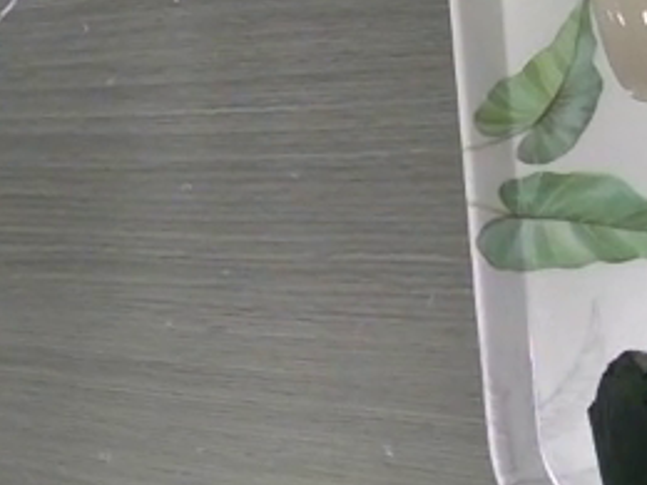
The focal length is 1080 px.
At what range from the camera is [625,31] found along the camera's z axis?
0.21 m

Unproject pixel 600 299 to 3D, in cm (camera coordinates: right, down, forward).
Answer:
(8.5, 1.8, 33.3)

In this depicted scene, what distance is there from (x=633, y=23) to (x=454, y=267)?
0.16 metres

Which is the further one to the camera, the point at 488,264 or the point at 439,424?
the point at 439,424

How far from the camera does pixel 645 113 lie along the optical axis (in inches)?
12.72

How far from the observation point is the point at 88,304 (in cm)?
42.5

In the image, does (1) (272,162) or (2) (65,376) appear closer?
(1) (272,162)

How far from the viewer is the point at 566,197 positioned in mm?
336

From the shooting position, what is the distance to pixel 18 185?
43.7cm

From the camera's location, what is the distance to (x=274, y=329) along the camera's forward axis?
1.274ft

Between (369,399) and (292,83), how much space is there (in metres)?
0.11

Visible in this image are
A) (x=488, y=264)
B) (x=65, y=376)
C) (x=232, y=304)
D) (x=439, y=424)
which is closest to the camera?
(x=488, y=264)

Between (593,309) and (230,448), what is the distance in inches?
5.75

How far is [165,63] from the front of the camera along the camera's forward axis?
0.40 metres

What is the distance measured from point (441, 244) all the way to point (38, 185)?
0.566 feet

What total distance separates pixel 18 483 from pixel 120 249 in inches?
4.45

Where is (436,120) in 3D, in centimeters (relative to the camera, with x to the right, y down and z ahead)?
(3.7, -4.0, 35.8)

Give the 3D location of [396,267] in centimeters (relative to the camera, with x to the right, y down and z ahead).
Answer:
(2.5, 0.8, 36.7)

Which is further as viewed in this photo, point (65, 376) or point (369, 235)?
point (65, 376)

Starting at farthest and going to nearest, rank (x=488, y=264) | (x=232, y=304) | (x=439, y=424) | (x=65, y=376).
(x=65, y=376)
(x=232, y=304)
(x=439, y=424)
(x=488, y=264)

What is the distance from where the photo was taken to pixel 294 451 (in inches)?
15.27

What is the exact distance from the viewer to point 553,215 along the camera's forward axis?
338 mm

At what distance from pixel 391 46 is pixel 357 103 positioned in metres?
0.02
